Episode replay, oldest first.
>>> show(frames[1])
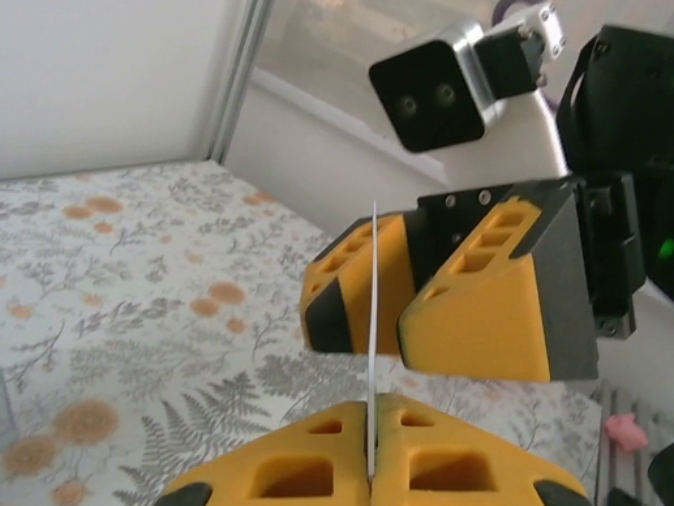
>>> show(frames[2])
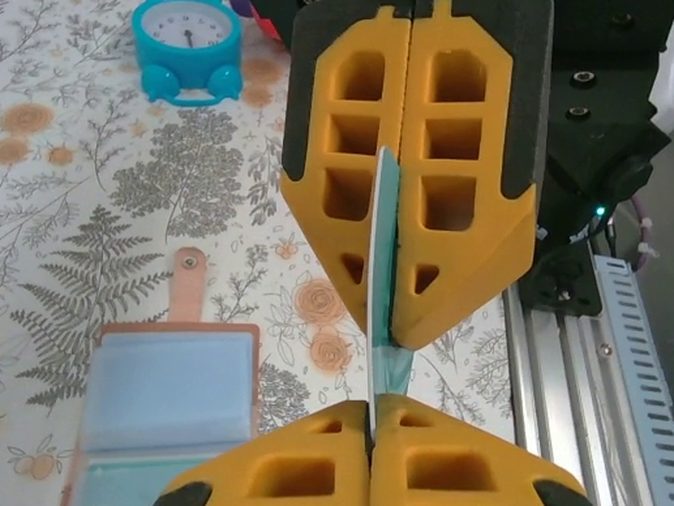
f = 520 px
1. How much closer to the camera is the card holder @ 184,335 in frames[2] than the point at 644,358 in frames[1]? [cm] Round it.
36
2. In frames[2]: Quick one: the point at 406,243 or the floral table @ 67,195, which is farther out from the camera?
floral table @ 67,195
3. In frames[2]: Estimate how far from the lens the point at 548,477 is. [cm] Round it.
6
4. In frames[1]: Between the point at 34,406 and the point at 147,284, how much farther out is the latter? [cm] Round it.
16
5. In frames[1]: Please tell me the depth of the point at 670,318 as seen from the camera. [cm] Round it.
68
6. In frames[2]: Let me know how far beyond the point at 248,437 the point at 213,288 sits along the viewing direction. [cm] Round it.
6
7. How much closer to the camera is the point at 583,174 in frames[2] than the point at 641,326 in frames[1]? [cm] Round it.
33
